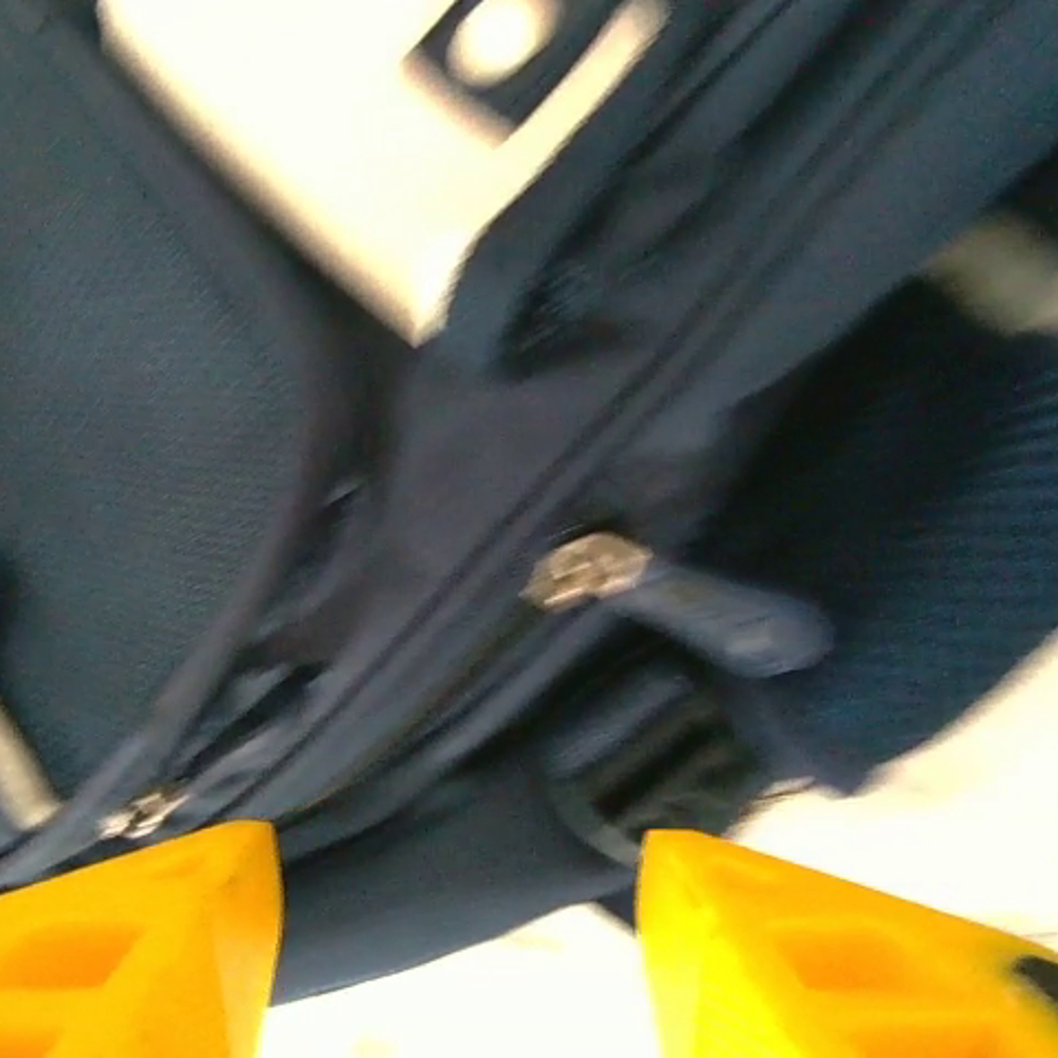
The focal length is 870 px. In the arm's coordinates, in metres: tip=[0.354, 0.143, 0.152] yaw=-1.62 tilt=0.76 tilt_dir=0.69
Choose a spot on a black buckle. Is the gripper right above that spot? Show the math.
Black buckle: at (664, 772)
Going straight down, the gripper lands at: (657, 787)
Gap right in the image ≈ 0.001 m
Gap up in the image ≈ 0.003 m
Image right, in the arm's axes = (cos(yaw), sin(yaw)) = (cos(-1.62), sin(-1.62)) = (-0.049, -0.999)
Image up, in the arm's axes = (-sin(yaw), cos(yaw)) = (0.999, -0.049)
Move = gap right × image right + gap up × image up = 0.001 × (-0.049, -0.999) + 0.003 × (0.999, -0.049) = (0.003, -0.001) m
Target = tip + move = (0.354, 0.143) + (0.003, -0.001) = (0.357, 0.142) m
Length of the move = √(0.003² + (-0.001)²) = 0.003 m
Lined up (within 0.02 m)? 0.003 < 0.02, so yes
